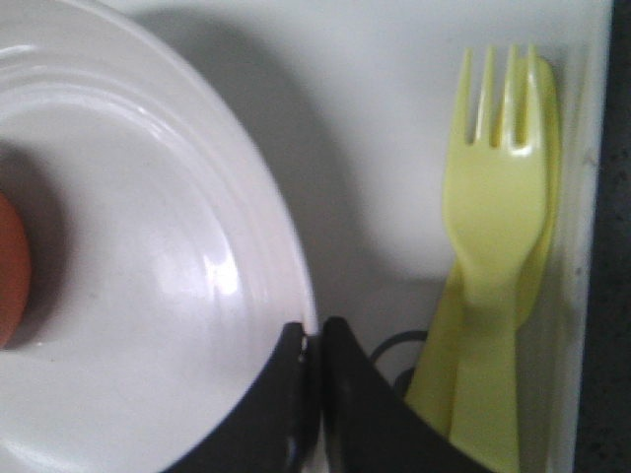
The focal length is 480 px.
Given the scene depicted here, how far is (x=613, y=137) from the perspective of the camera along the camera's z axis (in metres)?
0.128

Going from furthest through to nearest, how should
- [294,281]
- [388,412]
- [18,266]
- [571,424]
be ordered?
[18,266], [294,281], [571,424], [388,412]

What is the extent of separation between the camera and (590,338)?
0.407 feet

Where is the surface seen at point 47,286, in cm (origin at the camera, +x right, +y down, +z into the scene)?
(-9.1, 2.1, 16.8)

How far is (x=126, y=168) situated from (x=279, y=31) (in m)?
0.067

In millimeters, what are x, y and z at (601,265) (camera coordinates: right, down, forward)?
(74, 10, 125)

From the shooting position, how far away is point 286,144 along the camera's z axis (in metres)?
0.157

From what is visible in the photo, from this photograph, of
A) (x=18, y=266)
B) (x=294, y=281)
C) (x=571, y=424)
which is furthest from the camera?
(x=18, y=266)

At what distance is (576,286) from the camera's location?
114 millimetres

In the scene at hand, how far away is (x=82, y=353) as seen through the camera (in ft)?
0.546

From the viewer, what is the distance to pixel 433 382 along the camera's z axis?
0.415ft

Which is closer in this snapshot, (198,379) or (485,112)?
(485,112)

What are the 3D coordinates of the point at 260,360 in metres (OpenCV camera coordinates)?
(-0.015, 0.040, 0.145)

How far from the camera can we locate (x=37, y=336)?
171 millimetres

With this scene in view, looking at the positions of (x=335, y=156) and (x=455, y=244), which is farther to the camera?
(x=335, y=156)

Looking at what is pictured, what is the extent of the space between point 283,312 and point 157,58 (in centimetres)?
7.9

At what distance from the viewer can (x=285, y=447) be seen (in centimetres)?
6.6

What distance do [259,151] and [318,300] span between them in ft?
0.160

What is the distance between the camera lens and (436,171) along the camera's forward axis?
0.139 meters

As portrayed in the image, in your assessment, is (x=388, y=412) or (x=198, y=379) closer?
(x=388, y=412)

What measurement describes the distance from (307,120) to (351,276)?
0.052 metres

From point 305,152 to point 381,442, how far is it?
0.103 m

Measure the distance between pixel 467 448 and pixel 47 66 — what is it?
0.162 meters
